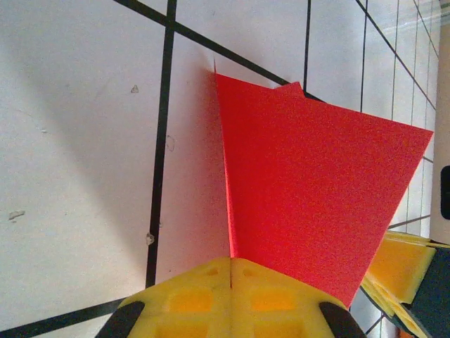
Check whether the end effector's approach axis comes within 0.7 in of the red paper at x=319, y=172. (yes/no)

no

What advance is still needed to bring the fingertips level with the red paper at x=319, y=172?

About 1.5 in.

